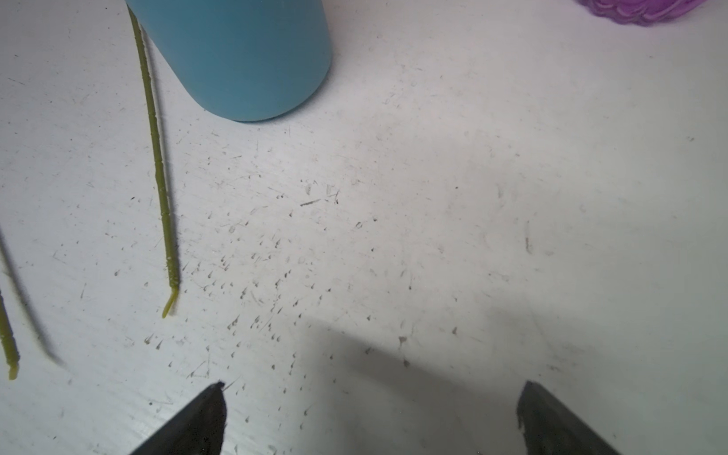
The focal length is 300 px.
[request] Is point (533, 75) nearer than 30 cm to the camera or not? Reply YES or NO.
[reply] YES
[request] Point (322, 375) is how far from the camera (cm)? Roughly is fine.
[reply] It's about 14 cm away.
[request] Which is nearer to the camera, would you say: point (639, 85) or point (72, 110)?
[reply] point (639, 85)
[request] What's the camera depth reading for point (440, 443) (cm)? Roughly is fine.
[reply] The camera is 13 cm from point (440, 443).
